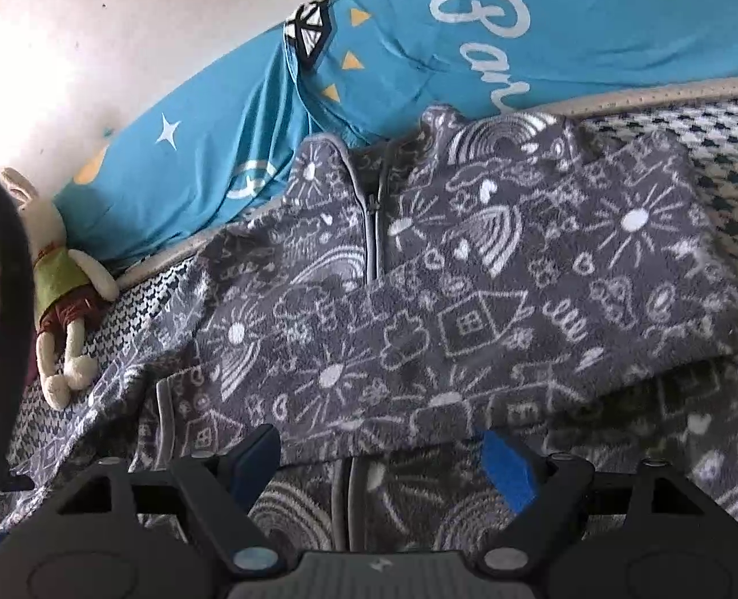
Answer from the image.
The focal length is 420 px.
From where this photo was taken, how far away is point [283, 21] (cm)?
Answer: 36.1 centimeters
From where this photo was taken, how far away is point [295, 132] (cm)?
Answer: 39.6 centimeters
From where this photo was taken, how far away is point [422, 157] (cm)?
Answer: 32.0 centimeters
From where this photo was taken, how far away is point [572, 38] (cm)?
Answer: 28.8 centimeters
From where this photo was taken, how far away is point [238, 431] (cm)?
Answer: 24.0 centimeters
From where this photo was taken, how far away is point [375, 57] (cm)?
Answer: 34.2 centimeters
